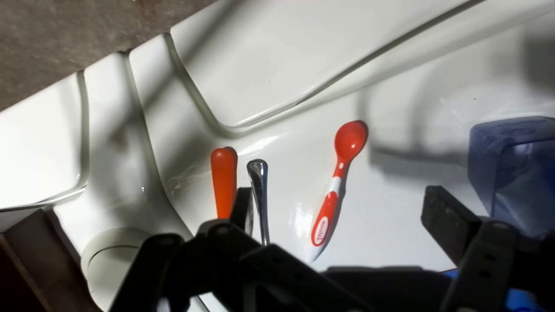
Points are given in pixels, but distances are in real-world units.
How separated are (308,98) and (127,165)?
21.5 centimetres

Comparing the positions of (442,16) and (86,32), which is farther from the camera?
(86,32)

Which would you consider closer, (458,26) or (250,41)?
(458,26)

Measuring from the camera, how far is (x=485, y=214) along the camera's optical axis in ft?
0.960

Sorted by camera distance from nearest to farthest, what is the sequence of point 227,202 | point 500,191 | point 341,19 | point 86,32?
point 500,191 → point 341,19 → point 227,202 → point 86,32

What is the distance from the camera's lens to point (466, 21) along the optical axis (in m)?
0.248

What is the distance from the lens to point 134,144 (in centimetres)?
35.2

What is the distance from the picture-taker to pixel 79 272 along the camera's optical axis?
0.409 meters

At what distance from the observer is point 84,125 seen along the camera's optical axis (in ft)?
1.235

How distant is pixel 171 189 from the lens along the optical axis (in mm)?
343

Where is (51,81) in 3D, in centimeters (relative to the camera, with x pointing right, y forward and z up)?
(-100.4, 139.4, 33.8)

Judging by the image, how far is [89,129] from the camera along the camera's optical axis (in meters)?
0.374

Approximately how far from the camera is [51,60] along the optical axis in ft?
4.438

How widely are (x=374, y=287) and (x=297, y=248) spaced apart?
265 mm

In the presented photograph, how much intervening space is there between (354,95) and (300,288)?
225mm

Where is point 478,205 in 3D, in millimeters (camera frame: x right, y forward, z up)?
(181, 292, -44)

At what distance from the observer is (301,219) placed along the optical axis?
330mm

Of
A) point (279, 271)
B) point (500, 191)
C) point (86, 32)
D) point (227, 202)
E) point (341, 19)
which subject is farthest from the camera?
point (86, 32)

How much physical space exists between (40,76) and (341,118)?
1595mm

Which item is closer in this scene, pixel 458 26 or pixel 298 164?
pixel 458 26

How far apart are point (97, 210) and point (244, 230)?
31.2 cm

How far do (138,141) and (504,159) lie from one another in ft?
1.107

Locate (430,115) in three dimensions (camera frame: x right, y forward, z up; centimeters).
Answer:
(12.7, 27.0, 3.6)
